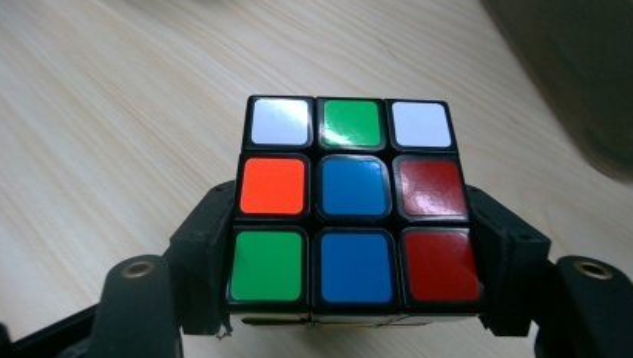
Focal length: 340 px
The real-world distance between the point at (559,151) and the point at (479,272) is approximately 17 cm.
The Euclidean distance from the point at (255,170) to the point at (244,65) measures 15 cm.
The vector from the point at (351,343) to the point at (147,236) has a length of 10 cm.
